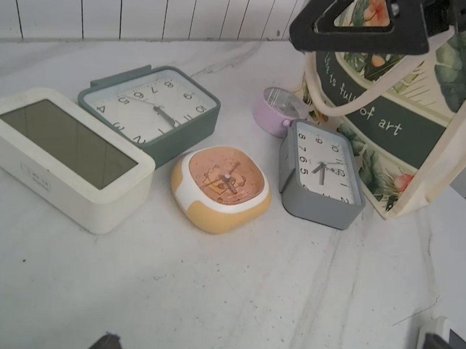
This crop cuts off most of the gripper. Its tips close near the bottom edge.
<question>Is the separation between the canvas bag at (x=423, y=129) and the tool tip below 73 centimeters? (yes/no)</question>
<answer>Yes</answer>
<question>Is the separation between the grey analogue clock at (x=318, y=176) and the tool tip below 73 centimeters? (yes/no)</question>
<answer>Yes</answer>
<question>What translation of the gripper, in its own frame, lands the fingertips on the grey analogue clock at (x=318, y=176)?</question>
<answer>7.0 centimeters right, 8.4 centimeters down, 27.7 centimeters forward</answer>
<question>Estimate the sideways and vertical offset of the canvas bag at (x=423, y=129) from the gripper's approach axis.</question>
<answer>19.8 centimeters right, 3.3 centimeters down</answer>
